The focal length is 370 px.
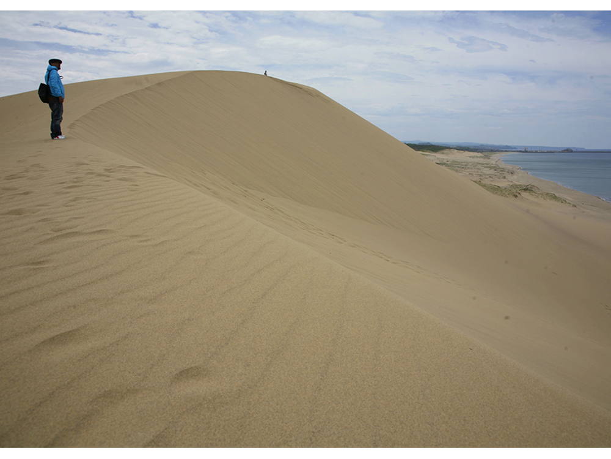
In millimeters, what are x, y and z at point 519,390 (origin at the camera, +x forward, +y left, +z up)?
(1892, -1091, -820)

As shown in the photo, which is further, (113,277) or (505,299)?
(505,299)

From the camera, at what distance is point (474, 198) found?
11703 millimetres

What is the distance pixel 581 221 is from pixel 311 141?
1118 cm

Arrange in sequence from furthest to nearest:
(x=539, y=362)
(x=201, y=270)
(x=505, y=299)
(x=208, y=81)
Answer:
(x=208, y=81)
(x=505, y=299)
(x=539, y=362)
(x=201, y=270)

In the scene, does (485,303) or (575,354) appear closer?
(575,354)

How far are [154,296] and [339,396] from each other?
1155mm

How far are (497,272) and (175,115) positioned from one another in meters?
8.40

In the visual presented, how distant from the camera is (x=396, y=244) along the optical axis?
7.21m

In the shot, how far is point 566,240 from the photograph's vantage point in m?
11.0

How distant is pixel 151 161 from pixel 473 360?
230 inches

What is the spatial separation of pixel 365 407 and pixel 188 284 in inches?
49.6

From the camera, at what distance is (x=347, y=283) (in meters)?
2.67

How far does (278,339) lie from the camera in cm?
191

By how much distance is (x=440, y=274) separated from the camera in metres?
6.08

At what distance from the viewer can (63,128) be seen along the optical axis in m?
6.93

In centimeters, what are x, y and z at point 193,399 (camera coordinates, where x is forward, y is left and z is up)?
(149, 45, -68)

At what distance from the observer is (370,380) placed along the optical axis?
1740 mm

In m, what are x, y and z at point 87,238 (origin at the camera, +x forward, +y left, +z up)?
(2.63, 1.55, -0.06)

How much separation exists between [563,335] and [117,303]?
504cm

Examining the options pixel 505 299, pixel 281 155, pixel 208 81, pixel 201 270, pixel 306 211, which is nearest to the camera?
pixel 201 270

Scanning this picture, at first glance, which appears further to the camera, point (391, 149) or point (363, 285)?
point (391, 149)

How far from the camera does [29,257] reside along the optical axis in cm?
230
